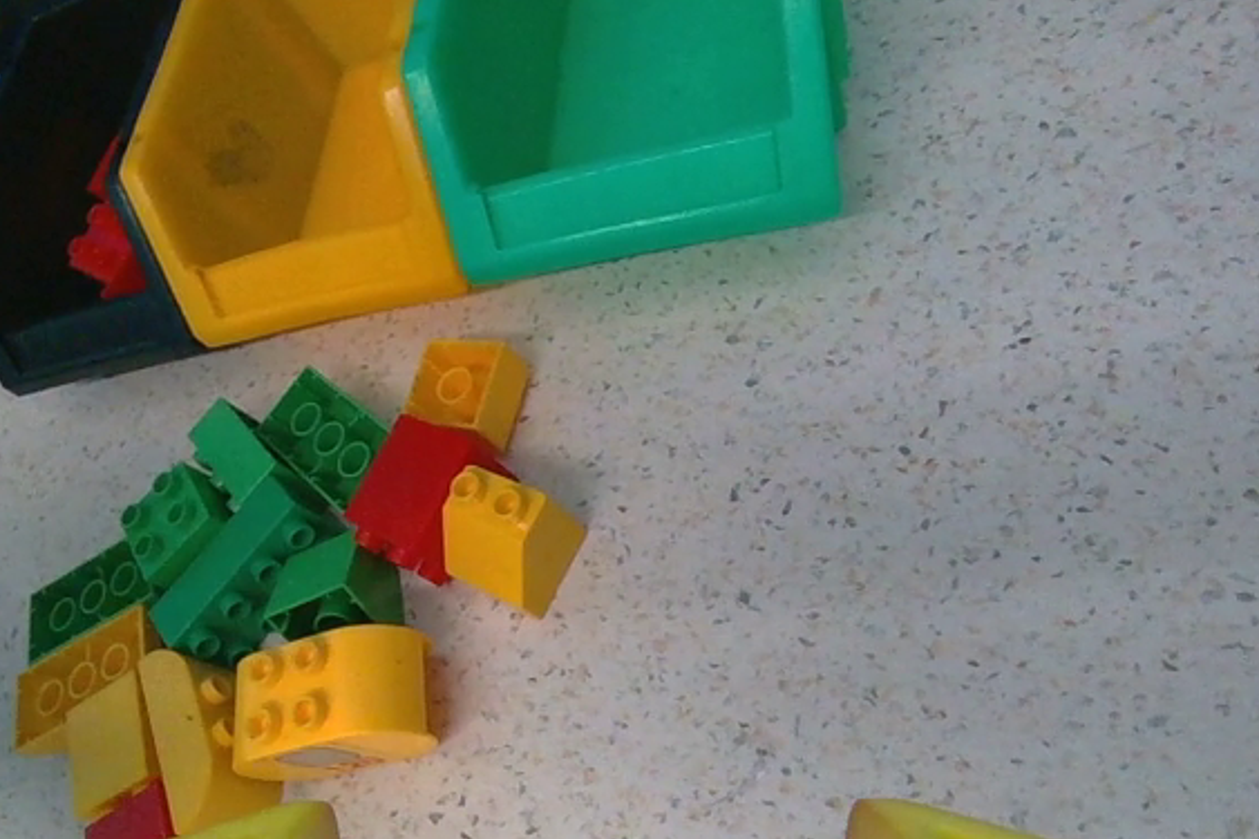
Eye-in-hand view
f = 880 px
Which has fewer pixel columns between it and the image's left edge: the green lego at (180, 513) or the red lego at (399, 502)?
Answer: The green lego
Suppose the red lego at (399, 502) stays put and the green lego at (180, 513) gets nudged toward it. Seen from the camera, does the green lego at (180, 513) slide right or left?
Answer: Right
Which side edge, right or left, could the yellow bin at (273, 177) reach only after the longer sideways trip?
Answer: Right
